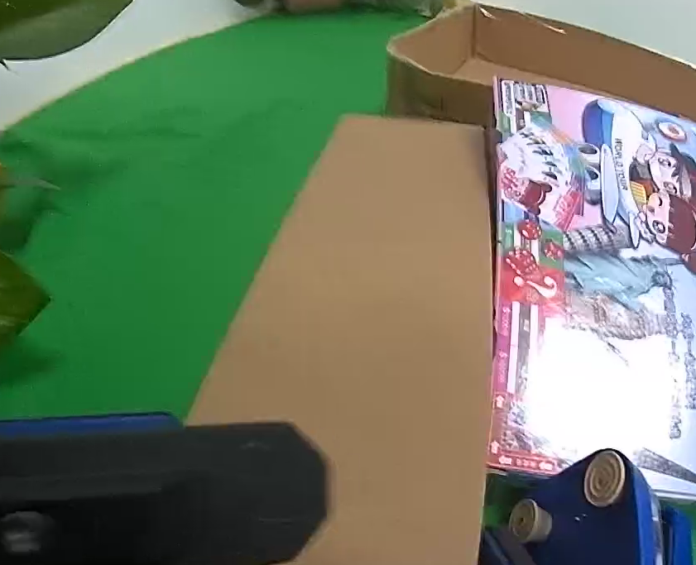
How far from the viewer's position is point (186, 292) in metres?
0.264

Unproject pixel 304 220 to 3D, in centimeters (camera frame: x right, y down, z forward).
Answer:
(-1.6, -2.4, 19.4)

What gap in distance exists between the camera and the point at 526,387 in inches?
6.41

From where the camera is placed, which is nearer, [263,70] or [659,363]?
[659,363]

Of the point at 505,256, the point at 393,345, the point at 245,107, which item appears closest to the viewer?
the point at 393,345

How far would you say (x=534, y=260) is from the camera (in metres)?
0.186

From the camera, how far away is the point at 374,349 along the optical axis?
0.144 metres

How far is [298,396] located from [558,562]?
9.6cm

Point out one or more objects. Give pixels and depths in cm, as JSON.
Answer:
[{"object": "green counter", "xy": [170, 151], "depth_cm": 41.7}, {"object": "closed cardboard box", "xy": [361, 358], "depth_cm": 14.1}, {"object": "colourful board game box", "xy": [626, 284], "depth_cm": 17.6}, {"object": "open cardboard tray", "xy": [584, 48], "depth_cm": 51.9}]

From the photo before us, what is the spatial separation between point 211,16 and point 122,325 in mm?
863

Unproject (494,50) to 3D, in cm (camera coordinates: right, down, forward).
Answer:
(18.6, -29.8, 57.8)

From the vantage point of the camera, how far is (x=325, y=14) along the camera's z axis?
976 millimetres

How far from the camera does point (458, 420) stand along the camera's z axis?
0.125 metres

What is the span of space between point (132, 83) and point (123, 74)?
0.291 ft

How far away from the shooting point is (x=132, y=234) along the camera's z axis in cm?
31.3

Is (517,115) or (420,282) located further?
(517,115)

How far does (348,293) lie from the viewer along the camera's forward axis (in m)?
0.162

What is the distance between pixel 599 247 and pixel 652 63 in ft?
1.556
